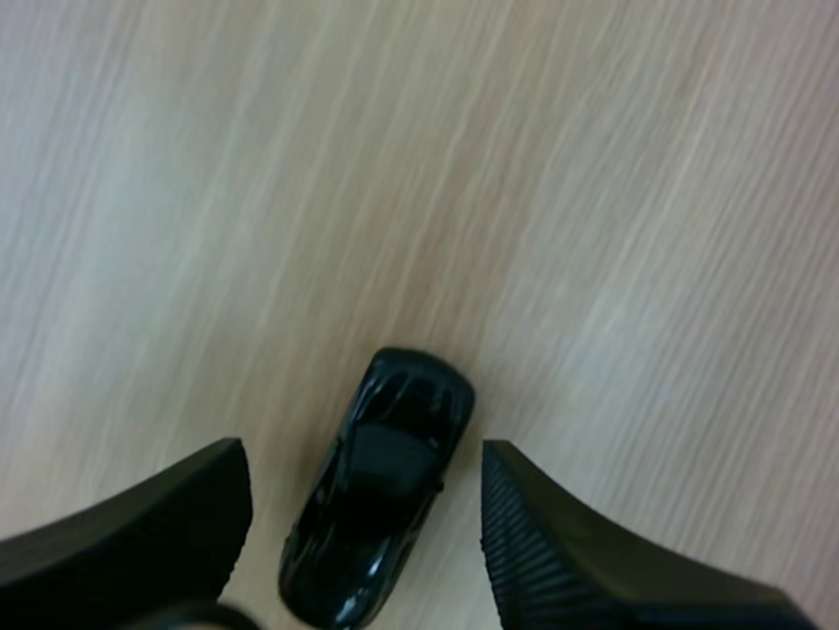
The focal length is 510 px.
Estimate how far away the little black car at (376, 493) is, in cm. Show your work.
Actual size ≈ 2.7 cm
Edge pixels: (323, 468), (426, 516)
Apparent size = √((426 - 323)² + (516 - 468)²) = 114 px
Distance from the camera = focal length · actual size / apparent size = 510 · 2.7 / 114 = 12.1 cm
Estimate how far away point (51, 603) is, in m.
0.06
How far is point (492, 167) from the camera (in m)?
0.13
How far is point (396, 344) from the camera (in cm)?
13.2
